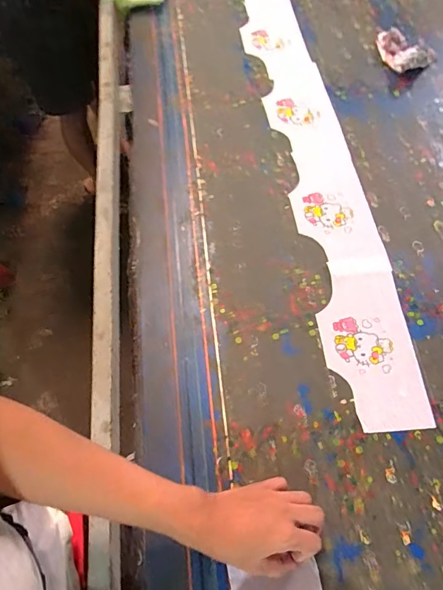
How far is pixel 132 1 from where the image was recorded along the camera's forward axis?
45.24 inches

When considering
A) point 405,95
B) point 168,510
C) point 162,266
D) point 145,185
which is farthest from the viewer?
point 405,95

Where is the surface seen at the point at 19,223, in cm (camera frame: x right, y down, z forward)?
(-98.9, -34.4, 220.8)

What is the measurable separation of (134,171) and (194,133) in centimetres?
14.3

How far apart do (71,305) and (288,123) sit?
50.52 inches

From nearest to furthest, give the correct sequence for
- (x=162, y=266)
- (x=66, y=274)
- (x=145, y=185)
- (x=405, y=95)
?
1. (x=162, y=266)
2. (x=145, y=185)
3. (x=405, y=95)
4. (x=66, y=274)

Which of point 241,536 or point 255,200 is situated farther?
point 255,200

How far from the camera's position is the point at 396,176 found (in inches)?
33.19

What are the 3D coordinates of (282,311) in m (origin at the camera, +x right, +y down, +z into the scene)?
(0.095, 0.027, 0.681)

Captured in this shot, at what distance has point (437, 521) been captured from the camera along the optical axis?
0.53 metres

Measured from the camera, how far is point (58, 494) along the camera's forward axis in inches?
16.26

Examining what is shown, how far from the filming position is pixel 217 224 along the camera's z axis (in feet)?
2.56

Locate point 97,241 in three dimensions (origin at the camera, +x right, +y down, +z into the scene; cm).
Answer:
(-22.0, -9.3, 79.8)

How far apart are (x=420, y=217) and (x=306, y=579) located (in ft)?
2.03

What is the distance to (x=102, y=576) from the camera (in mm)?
513

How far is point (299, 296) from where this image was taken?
27.45 inches

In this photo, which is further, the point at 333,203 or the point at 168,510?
the point at 333,203

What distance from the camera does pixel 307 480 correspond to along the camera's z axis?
0.55 meters

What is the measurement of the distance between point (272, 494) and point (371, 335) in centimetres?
29.6

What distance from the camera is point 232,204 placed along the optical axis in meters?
0.80

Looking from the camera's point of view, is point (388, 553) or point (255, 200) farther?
point (255, 200)

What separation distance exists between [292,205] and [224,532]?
557mm

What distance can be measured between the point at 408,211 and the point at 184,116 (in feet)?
1.58
